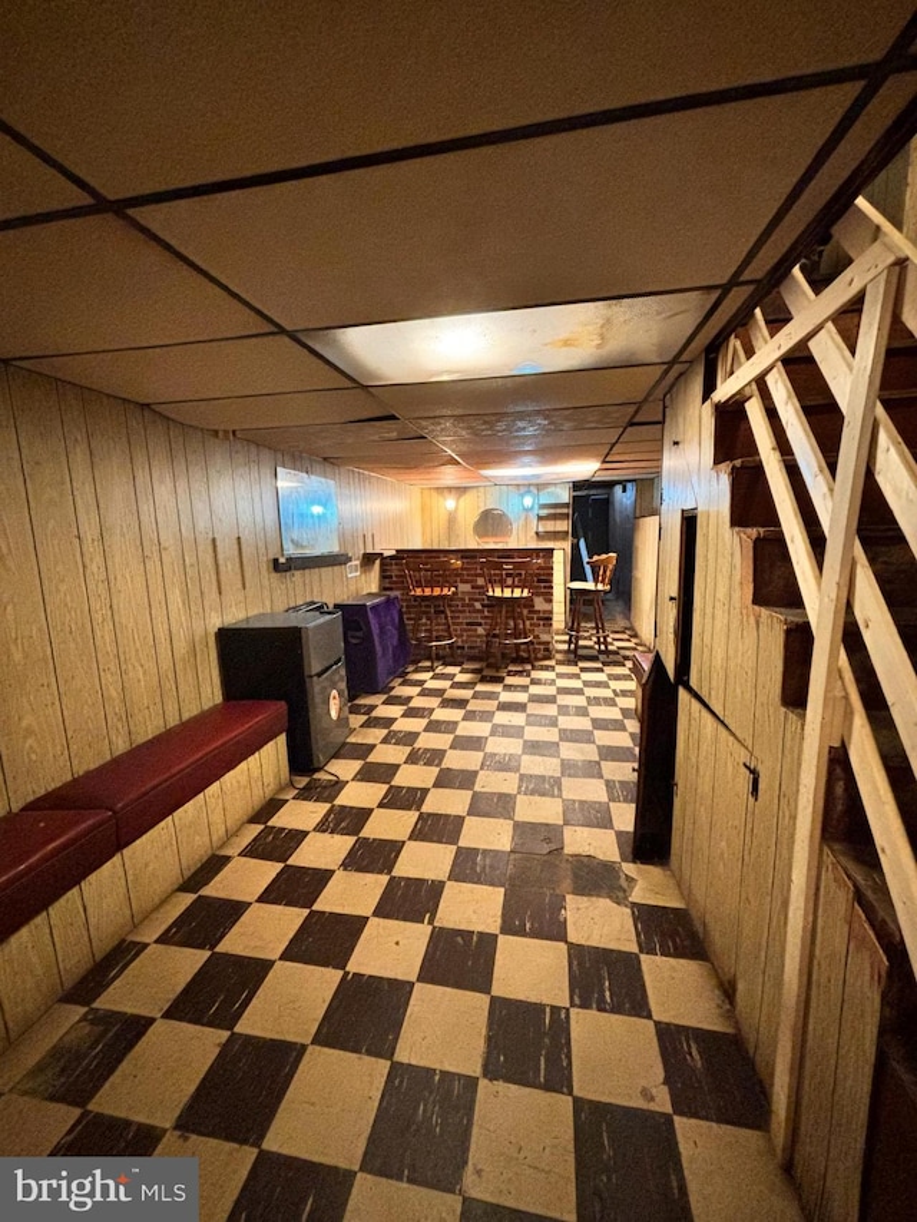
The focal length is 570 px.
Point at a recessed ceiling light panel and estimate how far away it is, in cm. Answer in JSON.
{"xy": [515, 341], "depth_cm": 168.4}
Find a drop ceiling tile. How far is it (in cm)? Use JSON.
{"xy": [510, 218], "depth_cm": 111.6}
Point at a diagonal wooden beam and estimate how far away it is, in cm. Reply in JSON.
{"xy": [824, 688], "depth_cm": 109.5}
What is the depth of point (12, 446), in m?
1.820
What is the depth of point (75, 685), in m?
2.024
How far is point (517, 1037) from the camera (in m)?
1.502
